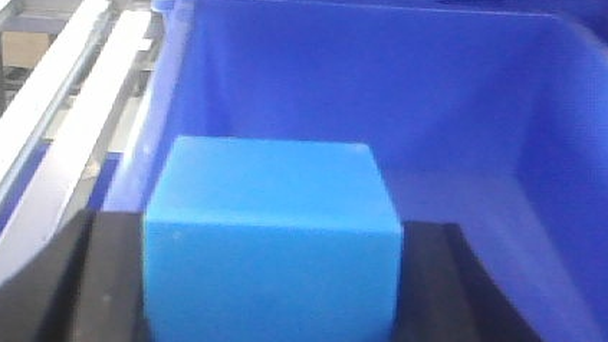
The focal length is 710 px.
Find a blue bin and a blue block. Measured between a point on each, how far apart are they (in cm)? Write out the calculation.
Blue bin: at (551, 131), depth ≈ 60.8 cm
Blue block: at (273, 290), depth ≈ 9.8 cm
Offset across the image ≈ 25.4 cm
Depth offset = 60.8 - 9.8 = 51.0 cm
Distance = √(offset across the image² + depth offset²) = √(25.4² + 51.0²) = 57.0 cm
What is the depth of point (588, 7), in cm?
65.1
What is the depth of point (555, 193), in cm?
59.5
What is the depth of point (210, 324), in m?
0.10
